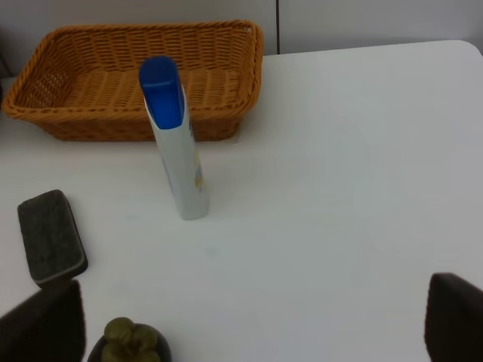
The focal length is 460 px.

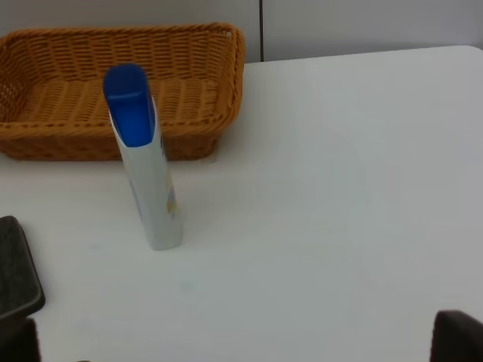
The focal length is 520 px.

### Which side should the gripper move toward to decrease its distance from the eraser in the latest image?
left

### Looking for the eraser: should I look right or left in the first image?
left

